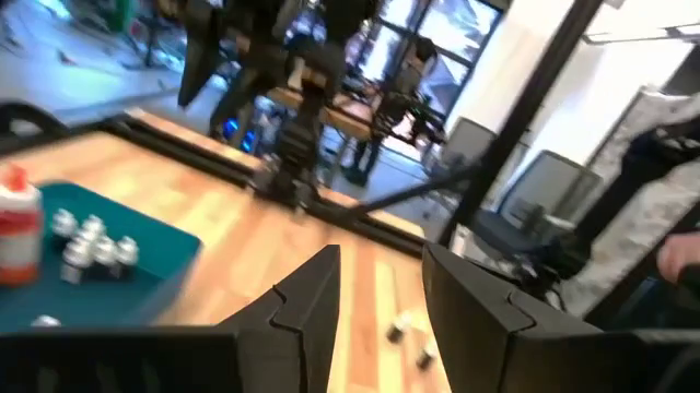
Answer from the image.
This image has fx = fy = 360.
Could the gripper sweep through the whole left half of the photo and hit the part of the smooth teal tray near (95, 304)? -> Yes.
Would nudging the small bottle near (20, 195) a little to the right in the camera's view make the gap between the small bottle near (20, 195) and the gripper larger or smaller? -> Smaller.
